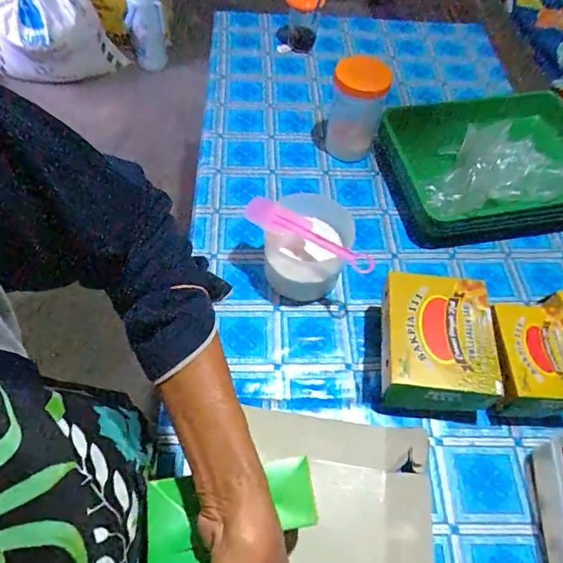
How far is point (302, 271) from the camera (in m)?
0.613
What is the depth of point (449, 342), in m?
0.524
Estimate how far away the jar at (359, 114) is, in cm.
78.7
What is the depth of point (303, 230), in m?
0.597
